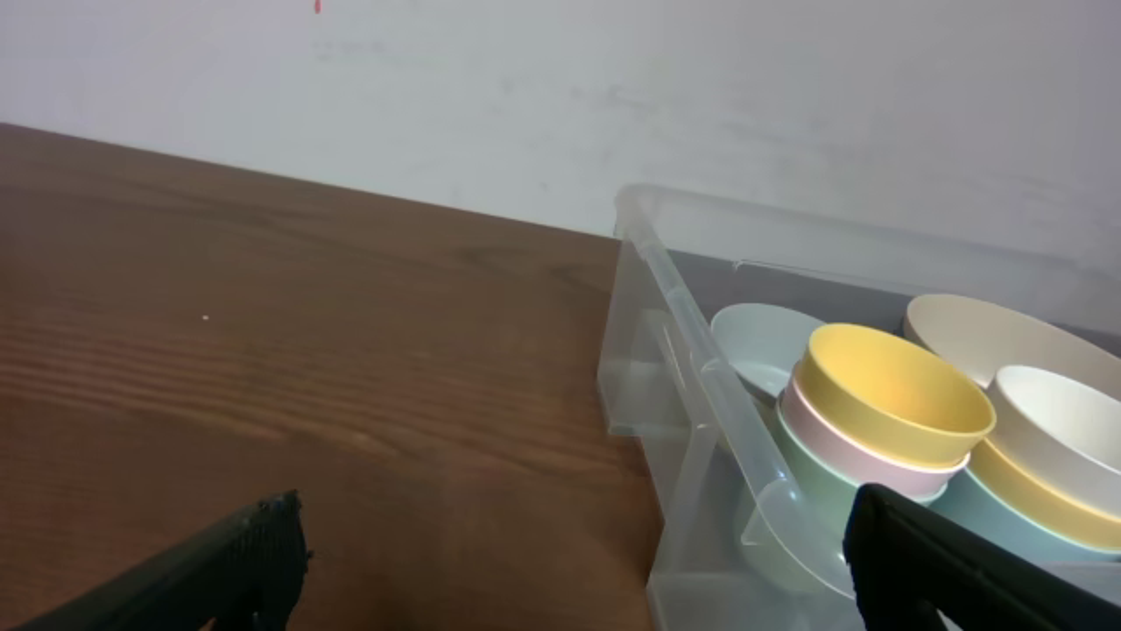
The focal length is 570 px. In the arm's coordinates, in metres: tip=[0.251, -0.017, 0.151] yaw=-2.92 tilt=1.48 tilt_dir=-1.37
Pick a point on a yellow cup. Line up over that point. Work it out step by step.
Yellow cup: at (894, 395)
Spot straight below the gripper: below the image
Gap right in the image ≈ 0.157 m
Gap up in the image ≈ 0.129 m
Image right, in the arm's axes = (cos(yaw), sin(yaw)) = (cos(-2.92), sin(-2.92)) = (-0.976, -0.220)
Image up, in the arm's axes = (-sin(yaw), cos(yaw)) = (0.220, -0.976)
Move = gap right × image right + gap up × image up = 0.157 × (-0.976, -0.220) + 0.129 × (0.220, -0.976) = (-0.125, -0.160) m
Target = tip + move = (0.251, -0.017) + (-0.125, -0.160) = (0.126, -0.177) m
Length of the move = √((-0.125)² + (-0.160)²) = 0.203 m
Lined up before moving (within 0.02 m)? 0.203 ≥ 0.02, so no
